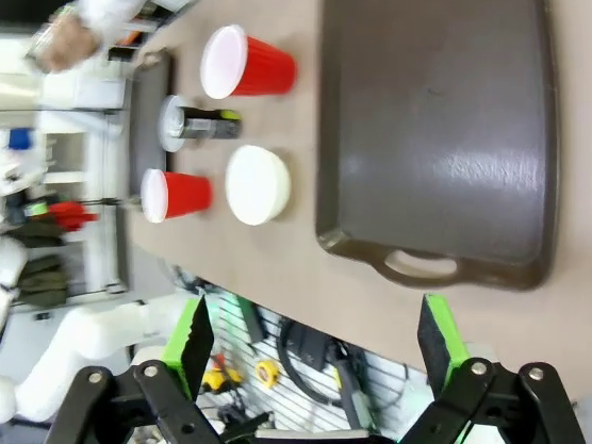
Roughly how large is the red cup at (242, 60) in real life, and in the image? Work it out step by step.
True size ≈ 13.0 cm
Opposite edges: (201, 64), (292, 57)
Apparent size = √((292 − 201)² + (64 − 57)²) = 91 px
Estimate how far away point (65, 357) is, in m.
0.77
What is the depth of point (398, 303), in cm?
43.1
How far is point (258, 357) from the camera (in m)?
0.89
